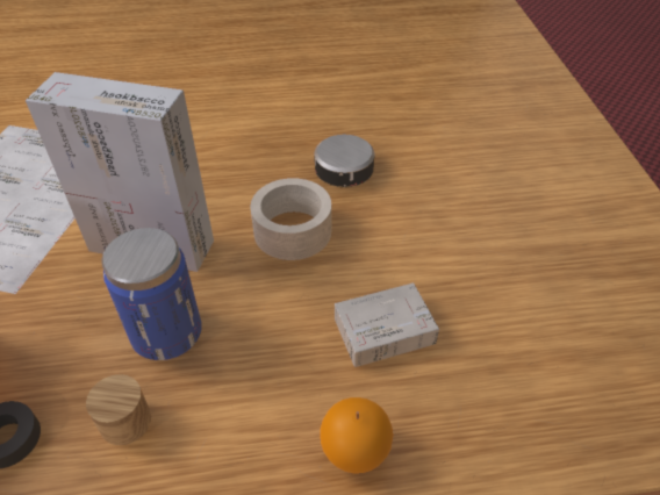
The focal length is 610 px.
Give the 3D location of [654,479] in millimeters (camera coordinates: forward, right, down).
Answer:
(572, 305, 218)

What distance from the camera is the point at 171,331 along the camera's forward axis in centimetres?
63.0

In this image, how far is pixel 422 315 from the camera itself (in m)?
0.668

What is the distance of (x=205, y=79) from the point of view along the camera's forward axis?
41.52 inches

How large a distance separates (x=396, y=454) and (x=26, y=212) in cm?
58.4

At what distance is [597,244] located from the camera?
30.77 inches

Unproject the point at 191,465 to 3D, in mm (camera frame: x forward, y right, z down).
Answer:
(584, -132, 207)

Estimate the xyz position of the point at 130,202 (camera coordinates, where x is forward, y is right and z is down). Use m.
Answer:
(0.688, -0.223, -0.050)

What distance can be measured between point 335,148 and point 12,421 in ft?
1.693

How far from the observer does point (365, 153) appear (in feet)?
2.805

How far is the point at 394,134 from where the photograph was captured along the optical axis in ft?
3.101

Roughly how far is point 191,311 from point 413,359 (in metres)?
0.243

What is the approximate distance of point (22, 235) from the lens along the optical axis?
796 mm

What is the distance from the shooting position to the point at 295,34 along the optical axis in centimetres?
116.4

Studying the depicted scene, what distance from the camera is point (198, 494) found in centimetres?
56.5

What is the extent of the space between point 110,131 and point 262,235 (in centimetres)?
21.8
